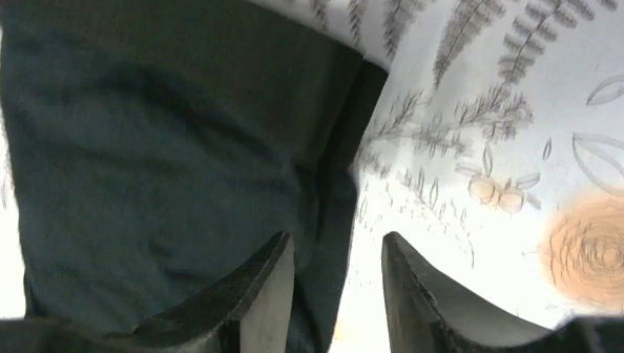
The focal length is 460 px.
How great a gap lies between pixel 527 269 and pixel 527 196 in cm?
3.0

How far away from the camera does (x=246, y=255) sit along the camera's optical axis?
206mm

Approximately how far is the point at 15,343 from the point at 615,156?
0.504 feet

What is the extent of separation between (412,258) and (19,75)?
19.0 cm

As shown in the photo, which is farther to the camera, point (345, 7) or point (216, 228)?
point (216, 228)

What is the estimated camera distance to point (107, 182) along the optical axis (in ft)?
0.702

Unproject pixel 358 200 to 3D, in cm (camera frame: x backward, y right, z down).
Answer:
(-18.1, 1.9, 0.9)

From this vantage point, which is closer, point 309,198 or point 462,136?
point 462,136

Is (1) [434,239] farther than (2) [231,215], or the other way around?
(2) [231,215]

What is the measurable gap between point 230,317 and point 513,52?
11.2 centimetres

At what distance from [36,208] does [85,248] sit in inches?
1.24

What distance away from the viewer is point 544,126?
0.139m

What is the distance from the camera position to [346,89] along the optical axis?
0.523 feet

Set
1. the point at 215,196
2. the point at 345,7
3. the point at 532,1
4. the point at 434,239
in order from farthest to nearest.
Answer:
the point at 215,196, the point at 434,239, the point at 345,7, the point at 532,1

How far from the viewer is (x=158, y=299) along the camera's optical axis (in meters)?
0.238

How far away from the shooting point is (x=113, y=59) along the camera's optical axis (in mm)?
188

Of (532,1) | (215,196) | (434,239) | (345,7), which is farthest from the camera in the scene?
(215,196)

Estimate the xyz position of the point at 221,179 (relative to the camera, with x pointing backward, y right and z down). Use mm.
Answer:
(-192, -38, 1)

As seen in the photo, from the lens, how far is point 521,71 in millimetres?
136

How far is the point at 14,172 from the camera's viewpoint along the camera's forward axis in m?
0.234

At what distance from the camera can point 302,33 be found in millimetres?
157

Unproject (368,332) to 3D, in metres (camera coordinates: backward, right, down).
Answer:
(-0.209, 0.026, 0.073)

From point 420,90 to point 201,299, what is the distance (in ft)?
0.328
